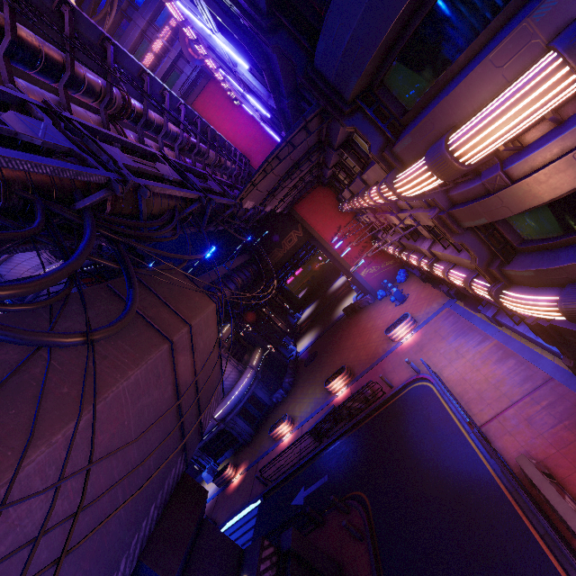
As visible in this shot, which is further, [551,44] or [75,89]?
[75,89]

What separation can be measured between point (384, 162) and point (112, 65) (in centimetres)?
881

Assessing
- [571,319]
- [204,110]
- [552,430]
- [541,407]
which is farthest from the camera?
[204,110]

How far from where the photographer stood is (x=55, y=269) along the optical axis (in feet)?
13.7

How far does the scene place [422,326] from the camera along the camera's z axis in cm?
1945

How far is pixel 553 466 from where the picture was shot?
340 inches

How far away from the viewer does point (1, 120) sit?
16.1 feet

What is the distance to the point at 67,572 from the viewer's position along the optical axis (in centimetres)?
535

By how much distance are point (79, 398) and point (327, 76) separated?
954cm

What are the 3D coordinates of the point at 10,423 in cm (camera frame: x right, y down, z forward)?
(-465, 227, 482)

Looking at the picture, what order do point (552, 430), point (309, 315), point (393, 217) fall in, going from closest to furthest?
point (552, 430), point (393, 217), point (309, 315)

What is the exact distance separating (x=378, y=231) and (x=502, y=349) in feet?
47.8

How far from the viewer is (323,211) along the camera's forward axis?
2808 centimetres

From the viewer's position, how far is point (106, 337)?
4.31m

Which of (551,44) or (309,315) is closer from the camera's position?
(551,44)

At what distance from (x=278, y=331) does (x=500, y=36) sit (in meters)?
39.0

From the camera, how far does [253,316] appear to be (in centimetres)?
3944

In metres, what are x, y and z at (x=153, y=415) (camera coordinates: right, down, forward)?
(-3.83, 3.62, 8.20)

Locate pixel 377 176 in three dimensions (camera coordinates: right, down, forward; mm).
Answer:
(3420, -4245, 11000)

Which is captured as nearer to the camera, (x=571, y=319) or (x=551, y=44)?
(x=551, y=44)

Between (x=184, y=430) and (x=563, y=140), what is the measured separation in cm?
1270

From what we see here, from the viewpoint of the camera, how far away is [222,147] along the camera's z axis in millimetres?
20719

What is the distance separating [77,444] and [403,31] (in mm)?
10503
